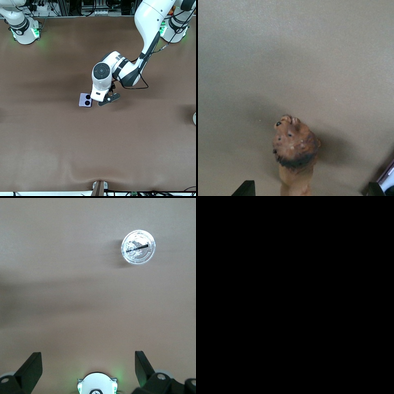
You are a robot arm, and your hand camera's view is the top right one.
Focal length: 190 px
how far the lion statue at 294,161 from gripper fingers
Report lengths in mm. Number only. 51
